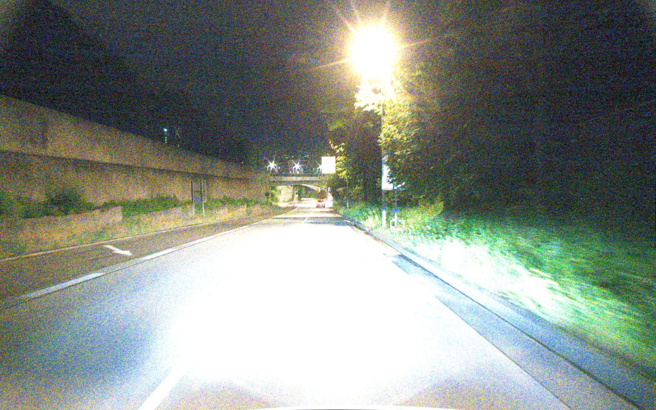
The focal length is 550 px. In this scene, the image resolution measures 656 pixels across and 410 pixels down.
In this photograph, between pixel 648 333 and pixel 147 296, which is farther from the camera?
pixel 147 296

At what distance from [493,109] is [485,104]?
369mm

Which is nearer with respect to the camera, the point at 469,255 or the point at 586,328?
the point at 586,328

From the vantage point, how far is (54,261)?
47.9 ft

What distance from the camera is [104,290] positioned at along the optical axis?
953 centimetres

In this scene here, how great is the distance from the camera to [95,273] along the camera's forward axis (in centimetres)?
1187

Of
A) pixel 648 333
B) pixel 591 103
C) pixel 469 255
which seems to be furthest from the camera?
pixel 591 103

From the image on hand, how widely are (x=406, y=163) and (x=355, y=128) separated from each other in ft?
102

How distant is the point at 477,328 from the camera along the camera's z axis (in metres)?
6.84

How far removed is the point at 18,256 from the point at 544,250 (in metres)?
13.7

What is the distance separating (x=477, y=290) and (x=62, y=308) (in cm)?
633

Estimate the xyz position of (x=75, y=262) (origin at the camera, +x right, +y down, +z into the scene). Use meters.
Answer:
(-6.63, 1.49, 14.19)

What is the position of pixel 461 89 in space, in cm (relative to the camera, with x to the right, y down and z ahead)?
(356, -297, 1529)

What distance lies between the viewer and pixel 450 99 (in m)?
17.1

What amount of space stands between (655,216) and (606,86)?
1495 centimetres

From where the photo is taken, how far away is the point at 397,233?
22.2 metres

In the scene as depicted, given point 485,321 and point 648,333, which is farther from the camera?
point 485,321

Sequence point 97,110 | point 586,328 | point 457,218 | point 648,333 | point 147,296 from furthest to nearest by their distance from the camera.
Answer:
point 97,110
point 457,218
point 147,296
point 586,328
point 648,333

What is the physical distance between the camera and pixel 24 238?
624 inches

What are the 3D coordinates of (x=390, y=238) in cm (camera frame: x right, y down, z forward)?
(217, 134, 2092)

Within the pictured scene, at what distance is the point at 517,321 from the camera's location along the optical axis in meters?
7.00

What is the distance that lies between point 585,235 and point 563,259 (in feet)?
2.90

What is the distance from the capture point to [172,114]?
7008 centimetres
